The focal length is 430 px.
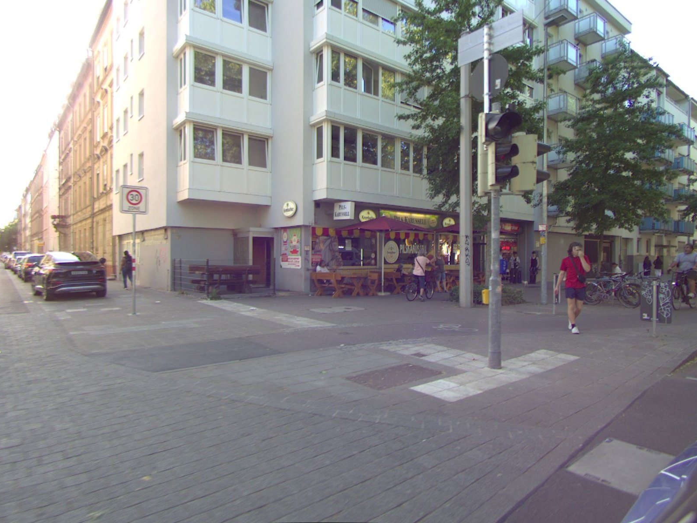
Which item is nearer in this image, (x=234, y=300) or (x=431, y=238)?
(x=234, y=300)

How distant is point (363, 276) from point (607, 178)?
444 inches

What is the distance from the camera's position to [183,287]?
50.4ft

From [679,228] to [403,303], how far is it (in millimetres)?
38314

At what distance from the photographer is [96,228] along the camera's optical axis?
94.4 feet

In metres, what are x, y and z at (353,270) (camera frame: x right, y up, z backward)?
(0.18, -0.36, -17.23)

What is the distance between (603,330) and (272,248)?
40.8ft

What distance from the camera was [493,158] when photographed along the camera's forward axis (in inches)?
226

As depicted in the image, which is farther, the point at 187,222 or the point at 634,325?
the point at 187,222

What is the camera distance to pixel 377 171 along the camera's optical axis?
17.1m

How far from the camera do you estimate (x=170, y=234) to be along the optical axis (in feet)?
53.6

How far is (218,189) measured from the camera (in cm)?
1608

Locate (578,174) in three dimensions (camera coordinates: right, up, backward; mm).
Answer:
(11128, 4082, -21547)

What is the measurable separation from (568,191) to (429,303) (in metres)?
11.1

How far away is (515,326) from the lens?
354 inches

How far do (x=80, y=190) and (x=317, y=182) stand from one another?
26907 millimetres

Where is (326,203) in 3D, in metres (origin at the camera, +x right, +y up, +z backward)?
(-0.88, 2.17, -16.78)

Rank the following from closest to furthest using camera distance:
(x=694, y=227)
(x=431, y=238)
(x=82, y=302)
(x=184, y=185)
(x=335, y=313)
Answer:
1. (x=335, y=313)
2. (x=82, y=302)
3. (x=184, y=185)
4. (x=431, y=238)
5. (x=694, y=227)

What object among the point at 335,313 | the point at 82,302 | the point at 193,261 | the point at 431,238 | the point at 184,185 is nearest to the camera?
the point at 335,313

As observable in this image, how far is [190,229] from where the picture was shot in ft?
55.2

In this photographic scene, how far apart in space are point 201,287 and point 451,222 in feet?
37.4

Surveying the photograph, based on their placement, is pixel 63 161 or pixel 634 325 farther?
pixel 63 161

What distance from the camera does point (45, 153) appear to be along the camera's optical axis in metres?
54.6
